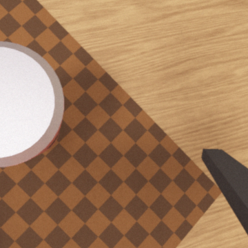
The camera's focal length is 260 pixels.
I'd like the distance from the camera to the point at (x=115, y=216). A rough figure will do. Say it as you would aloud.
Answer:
Ten inches.
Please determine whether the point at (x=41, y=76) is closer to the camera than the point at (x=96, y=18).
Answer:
Yes.
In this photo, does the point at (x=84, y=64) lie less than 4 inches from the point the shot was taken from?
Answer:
No.
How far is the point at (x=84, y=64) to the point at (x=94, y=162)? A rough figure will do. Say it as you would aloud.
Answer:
Four inches.
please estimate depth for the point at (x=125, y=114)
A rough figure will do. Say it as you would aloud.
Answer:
Ten inches.
